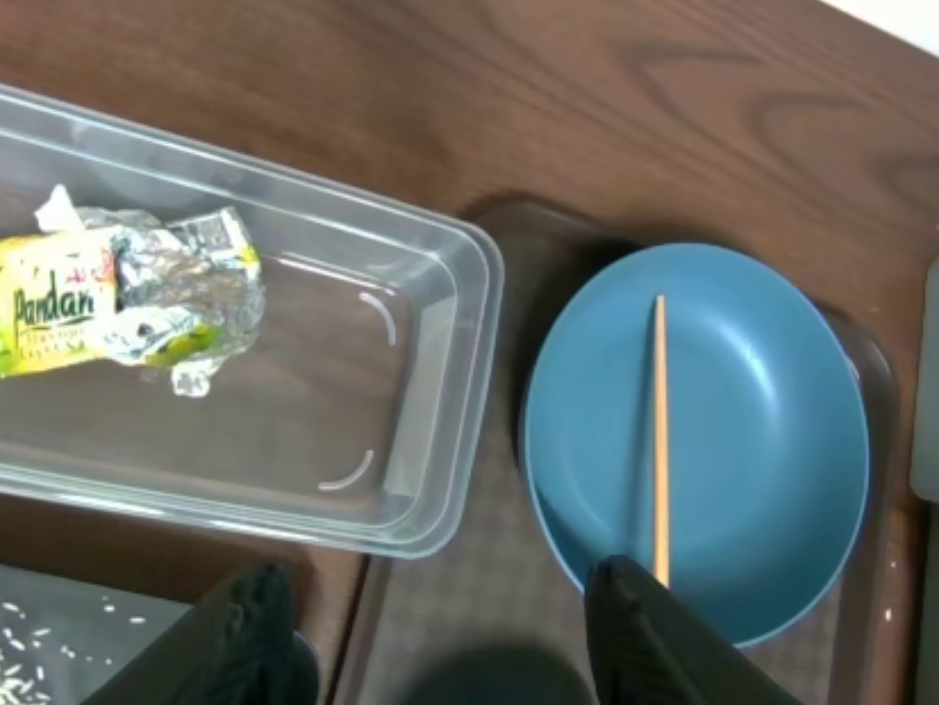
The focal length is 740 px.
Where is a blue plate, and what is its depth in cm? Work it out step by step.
Position in the image: (769, 419)
Opposite edges: (534, 375), (865, 495)
Size in the image = sqrt((865 - 534)^2 + (495 - 375)^2) = 352 px
Actual size: about 18.7 cm
Depth = focal length * actual size / size in the image = 740 * 18.7 / 352 = 39.3 cm
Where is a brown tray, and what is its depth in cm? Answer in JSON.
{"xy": [464, 642], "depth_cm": 36.7}
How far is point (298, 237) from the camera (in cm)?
33.6
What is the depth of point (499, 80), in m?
0.42
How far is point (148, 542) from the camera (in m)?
0.34
